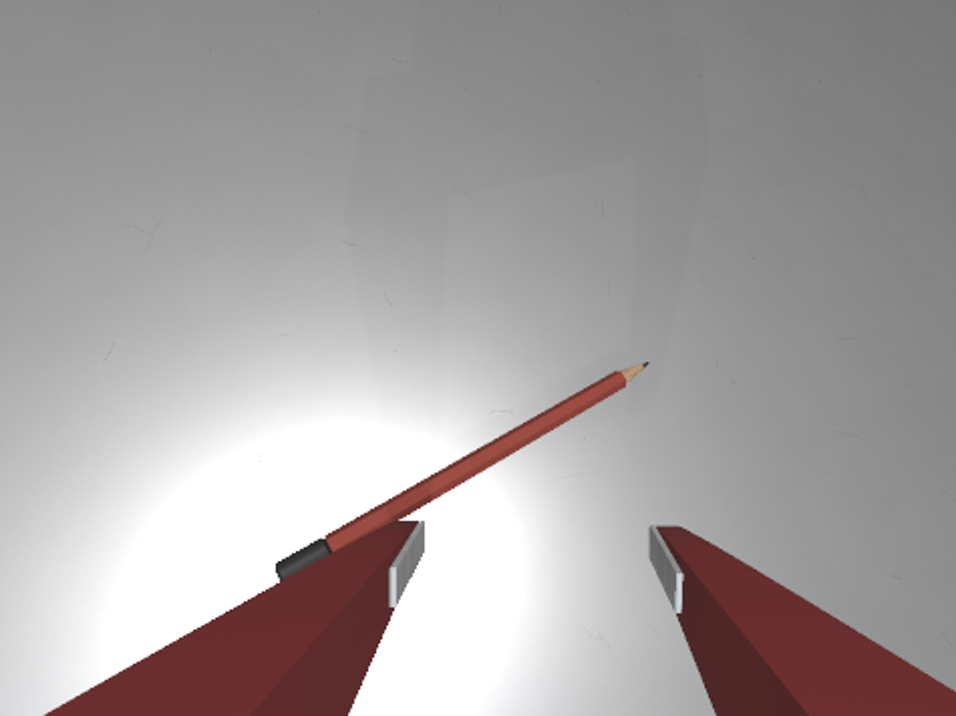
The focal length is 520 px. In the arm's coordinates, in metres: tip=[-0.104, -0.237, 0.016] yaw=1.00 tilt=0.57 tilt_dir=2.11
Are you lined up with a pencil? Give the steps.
Pencil: pixel (455, 473)
Going straight down, the gripper lands at: (519, 544)
Gap right in the picture ≈ -0.024 m
Gap up in the picture ≈ 0.020 m
Picture right, in the arm's axes = (cos(yaw), sin(yaw)) = (cos(1.00), sin(1.00)) = (0.540, 0.841)
Picture up, in the arm's axes = (-sin(yaw), cos(yaw)) = (-0.841, 0.540)
Move = gap right · picture right + gap up · picture up = -0.024 · (0.540, 0.841) + 0.020 · (-0.841, 0.540) = (-0.030, -0.009) m
Target = tip + move = (-0.104, -0.237) + (-0.030, -0.009) = (-0.134, -0.246) m
Distance to move = √((-0.030)² + (-0.009)²) = 0.031 m
Lined up (within 0.02 m)? 0.031 ≥ 0.02, so no
